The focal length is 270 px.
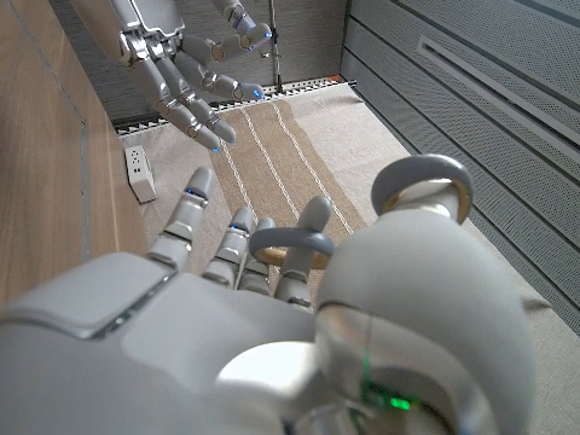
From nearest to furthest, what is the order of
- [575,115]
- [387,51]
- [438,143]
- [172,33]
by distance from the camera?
[172,33], [575,115], [438,143], [387,51]

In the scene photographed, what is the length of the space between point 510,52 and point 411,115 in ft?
1.93

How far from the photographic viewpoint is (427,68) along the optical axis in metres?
1.51

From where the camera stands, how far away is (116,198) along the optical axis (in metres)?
0.57

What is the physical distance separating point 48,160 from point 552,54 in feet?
5.09

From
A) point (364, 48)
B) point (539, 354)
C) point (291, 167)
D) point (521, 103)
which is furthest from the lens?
point (364, 48)

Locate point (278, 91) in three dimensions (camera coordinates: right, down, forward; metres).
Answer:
(-0.084, -0.895, 2.104)

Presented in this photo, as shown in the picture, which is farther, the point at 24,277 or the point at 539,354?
the point at 539,354

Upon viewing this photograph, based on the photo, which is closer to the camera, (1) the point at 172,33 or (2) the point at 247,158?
(1) the point at 172,33

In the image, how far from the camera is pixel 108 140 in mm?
645

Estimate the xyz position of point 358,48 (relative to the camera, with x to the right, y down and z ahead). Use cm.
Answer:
(50.2, -113.2, 198.5)

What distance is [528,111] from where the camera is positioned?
112.7 cm

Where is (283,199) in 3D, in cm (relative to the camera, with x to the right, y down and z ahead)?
(-1.7, -4.4, 75.6)

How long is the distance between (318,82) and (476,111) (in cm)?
123.8

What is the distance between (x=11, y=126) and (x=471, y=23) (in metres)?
1.67

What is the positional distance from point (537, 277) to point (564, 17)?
99.4 centimetres

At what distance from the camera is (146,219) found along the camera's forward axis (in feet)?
2.37

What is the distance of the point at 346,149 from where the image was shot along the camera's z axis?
0.88m

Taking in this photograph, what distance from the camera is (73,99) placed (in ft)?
1.66

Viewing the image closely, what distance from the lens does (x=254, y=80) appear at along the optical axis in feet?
6.54

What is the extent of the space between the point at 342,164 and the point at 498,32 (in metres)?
1.00

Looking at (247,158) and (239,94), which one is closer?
(239,94)

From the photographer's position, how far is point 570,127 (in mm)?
1015
